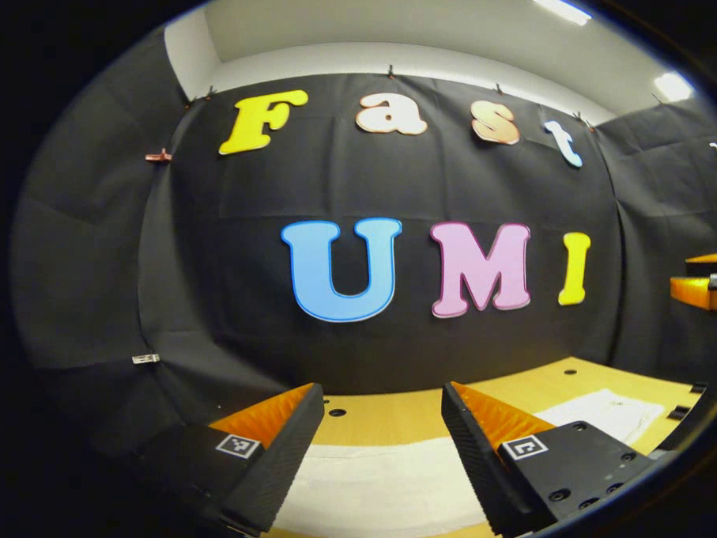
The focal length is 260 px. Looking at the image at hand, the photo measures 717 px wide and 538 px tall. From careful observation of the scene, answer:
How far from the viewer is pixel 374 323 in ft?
2.210

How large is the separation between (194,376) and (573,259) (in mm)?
1360

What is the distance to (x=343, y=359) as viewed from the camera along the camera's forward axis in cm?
71.1

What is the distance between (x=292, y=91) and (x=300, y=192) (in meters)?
0.470

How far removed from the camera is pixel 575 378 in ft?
1.833

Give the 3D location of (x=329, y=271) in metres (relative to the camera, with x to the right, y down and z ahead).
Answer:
(-0.076, 0.008, 0.652)

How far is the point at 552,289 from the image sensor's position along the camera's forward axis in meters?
0.666

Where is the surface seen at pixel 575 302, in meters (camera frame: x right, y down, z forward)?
(0.789, 0.140, 0.669)

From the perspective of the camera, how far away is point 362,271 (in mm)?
656

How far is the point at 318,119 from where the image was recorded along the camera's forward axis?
653 mm

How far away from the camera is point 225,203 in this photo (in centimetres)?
65.0

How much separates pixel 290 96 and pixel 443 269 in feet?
2.689

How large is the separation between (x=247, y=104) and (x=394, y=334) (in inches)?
39.54

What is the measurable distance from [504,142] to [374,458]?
1.089 m

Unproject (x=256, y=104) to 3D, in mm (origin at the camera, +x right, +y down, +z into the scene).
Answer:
(-376, -647, 651)

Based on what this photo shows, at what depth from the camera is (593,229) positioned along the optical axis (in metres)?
0.656

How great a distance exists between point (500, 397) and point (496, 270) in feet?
1.500

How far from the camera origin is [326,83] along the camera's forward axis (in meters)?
0.654
